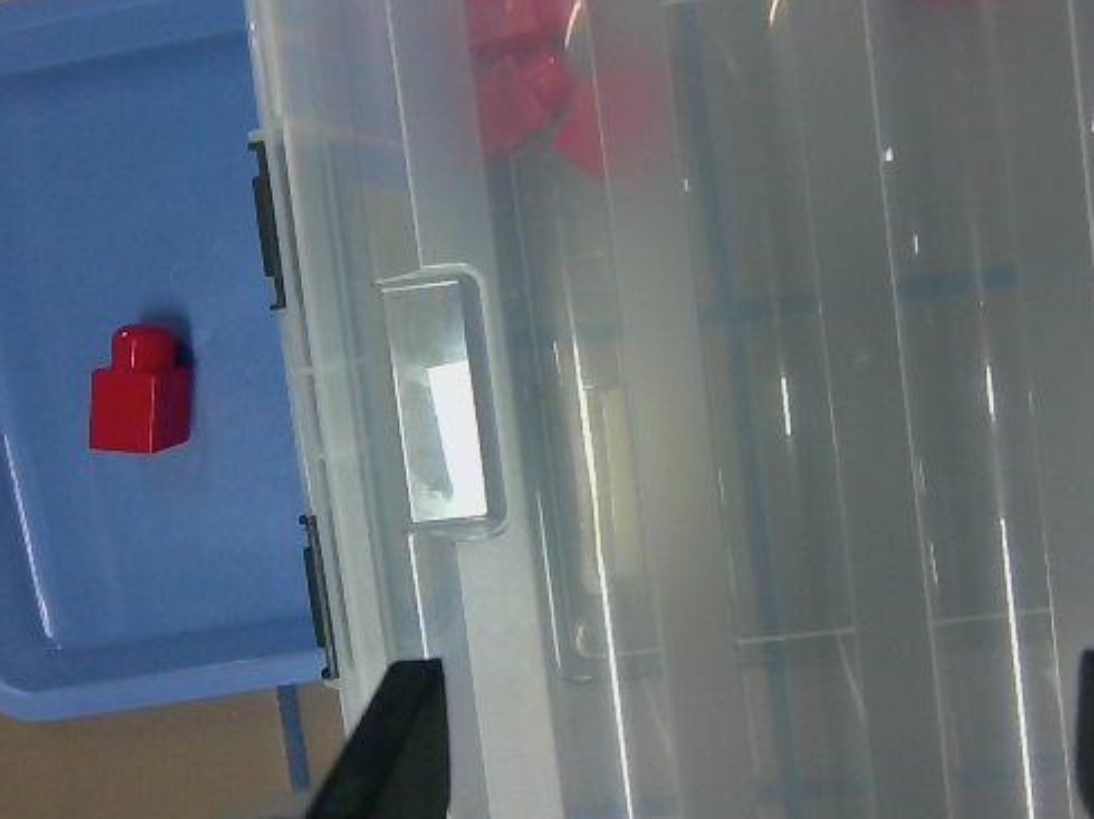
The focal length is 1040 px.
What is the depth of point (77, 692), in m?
0.487
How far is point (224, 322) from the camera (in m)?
0.498
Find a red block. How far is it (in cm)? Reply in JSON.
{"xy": [137, 393], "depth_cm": 47.4}
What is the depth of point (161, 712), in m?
0.509
